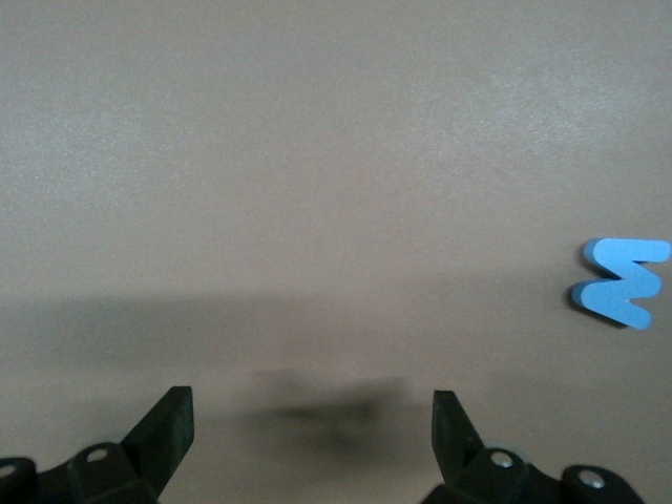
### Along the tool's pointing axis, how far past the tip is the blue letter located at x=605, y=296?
Still 0.4 in.

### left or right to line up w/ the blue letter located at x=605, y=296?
Right, I think.

